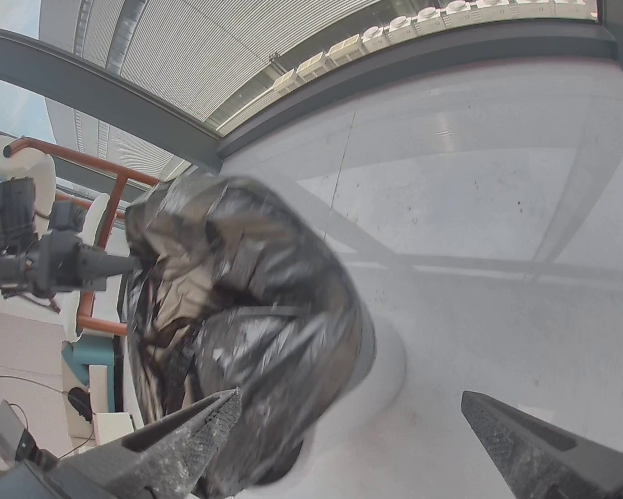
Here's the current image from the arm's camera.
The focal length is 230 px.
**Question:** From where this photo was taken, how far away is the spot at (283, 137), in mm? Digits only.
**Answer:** 787

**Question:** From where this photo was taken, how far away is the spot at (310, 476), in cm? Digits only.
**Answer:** 34.9

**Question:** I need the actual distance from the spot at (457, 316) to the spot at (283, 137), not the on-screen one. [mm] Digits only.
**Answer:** 758

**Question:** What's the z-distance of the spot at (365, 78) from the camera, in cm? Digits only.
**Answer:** 55.1

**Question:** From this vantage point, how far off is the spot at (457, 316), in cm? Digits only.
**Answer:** 28.0

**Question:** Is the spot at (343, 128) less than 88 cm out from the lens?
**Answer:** Yes

